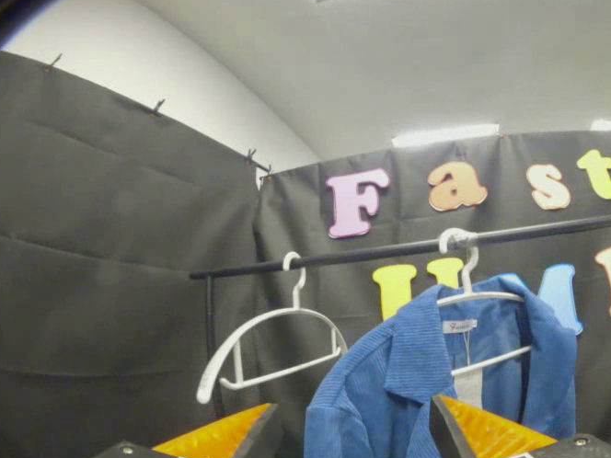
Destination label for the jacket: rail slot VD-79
Q1. Does the surface at (x=486, y=97) appear closer to the camera than the jacket located at (x=400, y=433) in this picture?
A1. No.

Q2. Is the surface at (x=419, y=98) nearer than 4 metres to the camera or not?
A2. Yes.

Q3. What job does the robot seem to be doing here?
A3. It seems to be handling clothes on a hanging rail, perhaps hanging up or taking down a jacket.

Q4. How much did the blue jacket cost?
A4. The photo doesn't show a readable price, so I can't tell what it cost.

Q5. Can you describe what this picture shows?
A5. A blue corduroy jacket hangs on a white hanger from a dark clothes rail beside an empty white hanger, with colorful letters on a black backdrop behind and orange-and-black gripper fingers at the bottom edge.

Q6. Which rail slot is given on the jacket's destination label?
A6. Rail slot VD-79

